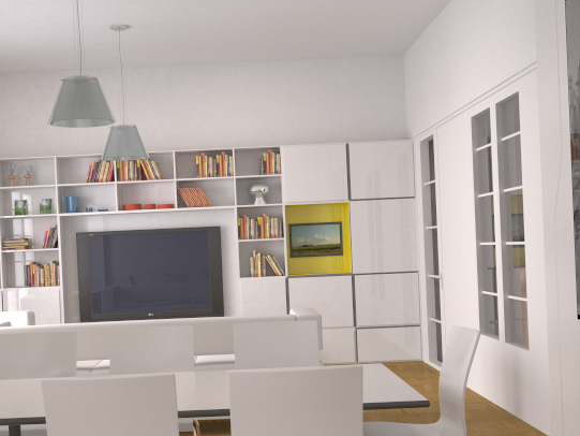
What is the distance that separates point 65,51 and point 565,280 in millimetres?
6242

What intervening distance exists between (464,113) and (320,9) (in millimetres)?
1639

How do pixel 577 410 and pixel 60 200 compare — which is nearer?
pixel 577 410

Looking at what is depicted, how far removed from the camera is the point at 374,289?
1073 cm

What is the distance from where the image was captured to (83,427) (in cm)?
331

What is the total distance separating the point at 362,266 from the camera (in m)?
10.7

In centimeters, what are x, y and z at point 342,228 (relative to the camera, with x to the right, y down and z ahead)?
(60, 12, 1103)

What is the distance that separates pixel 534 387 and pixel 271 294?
437 centimetres

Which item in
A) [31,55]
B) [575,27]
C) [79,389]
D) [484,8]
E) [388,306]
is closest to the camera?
[79,389]

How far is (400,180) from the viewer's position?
1078 cm

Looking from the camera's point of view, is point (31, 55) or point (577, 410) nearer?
point (577, 410)

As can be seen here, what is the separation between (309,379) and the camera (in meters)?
3.30

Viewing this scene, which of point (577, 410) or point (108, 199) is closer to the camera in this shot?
point (577, 410)

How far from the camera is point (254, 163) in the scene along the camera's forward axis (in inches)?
433

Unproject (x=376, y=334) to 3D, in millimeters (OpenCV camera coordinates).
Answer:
(970, 1308, 10713)

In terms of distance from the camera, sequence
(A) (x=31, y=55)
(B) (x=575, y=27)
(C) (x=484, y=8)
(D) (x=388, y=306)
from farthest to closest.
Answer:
(D) (x=388, y=306) → (A) (x=31, y=55) → (C) (x=484, y=8) → (B) (x=575, y=27)

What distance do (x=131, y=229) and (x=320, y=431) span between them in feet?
25.6

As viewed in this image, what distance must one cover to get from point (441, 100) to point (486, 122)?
1466 millimetres

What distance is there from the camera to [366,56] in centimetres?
1119

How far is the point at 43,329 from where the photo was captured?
266 inches

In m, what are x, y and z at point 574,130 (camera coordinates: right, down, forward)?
(1.54, -0.47, 5.32)

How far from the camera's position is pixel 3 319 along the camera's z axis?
8.94 metres

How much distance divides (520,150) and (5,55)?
5646 millimetres
